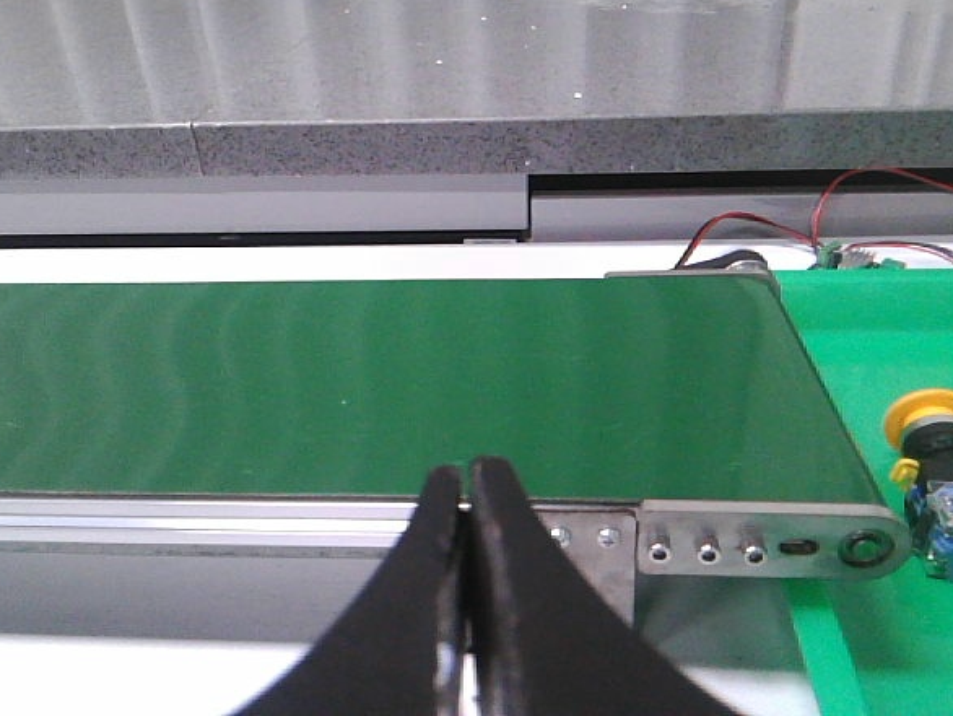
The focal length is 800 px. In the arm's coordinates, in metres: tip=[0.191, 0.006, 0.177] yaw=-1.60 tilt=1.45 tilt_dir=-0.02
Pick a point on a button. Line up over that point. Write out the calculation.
Button: pixel (940, 480)
Spot straight below the gripper: below the picture
Gap right in the picture ≈ 0.169 m
Gap up in the picture ≈ 0.155 m
Picture right, in the arm's axes = (cos(yaw), sin(yaw)) = (cos(-1.60), sin(-1.60)) = (-0.029, -1.000)
Picture up, in the arm's axes = (-sin(yaw), cos(yaw)) = (1.000, -0.029)
Move = gap right * picture right + gap up * picture up = 0.169 * (-0.029, -1.000) + 0.155 * (1.000, -0.029) = (0.150, -0.173) m
Goal = tip + move = (0.191, 0.006) + (0.150, -0.173) = (0.341, -0.167) m
Distance to move = sqrt(0.150^2 + (-0.173)^2) = 0.229 m
Lined up to begin with (within 0.02 m)? 0.229 >= 0.02, so no
